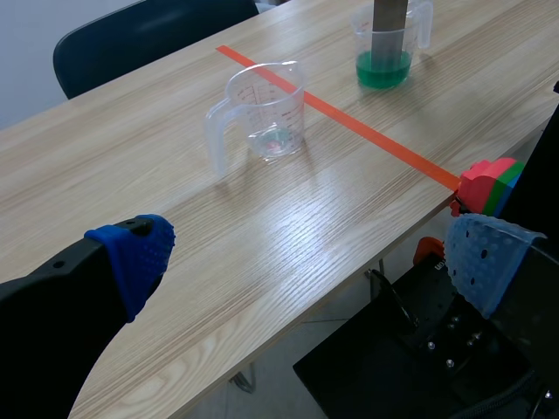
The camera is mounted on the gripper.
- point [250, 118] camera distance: 38.0 cm
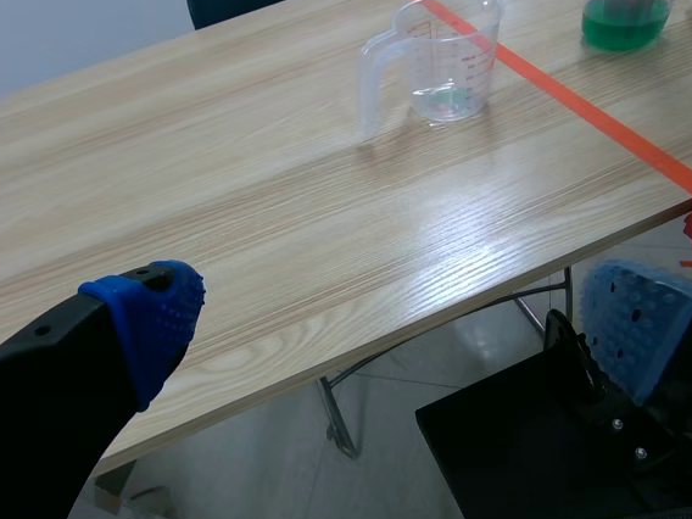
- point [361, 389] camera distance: 107.9 cm
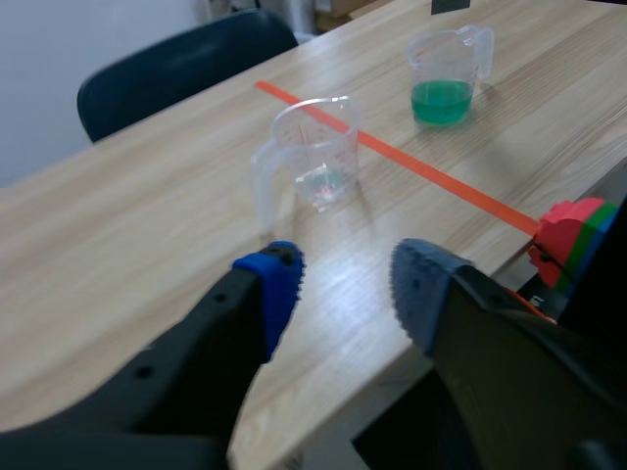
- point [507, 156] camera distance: 43.5 cm
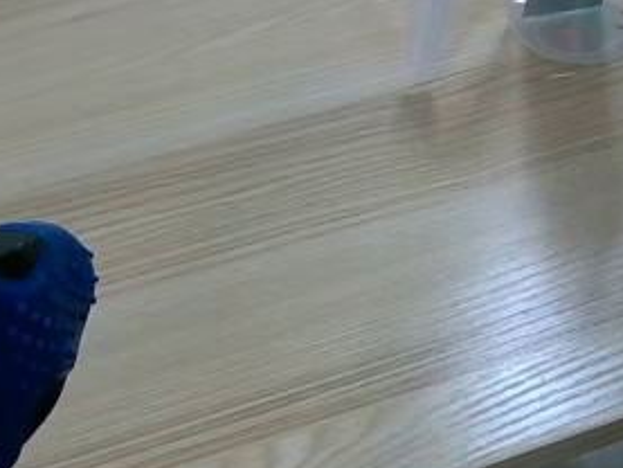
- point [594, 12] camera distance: 39.9 cm
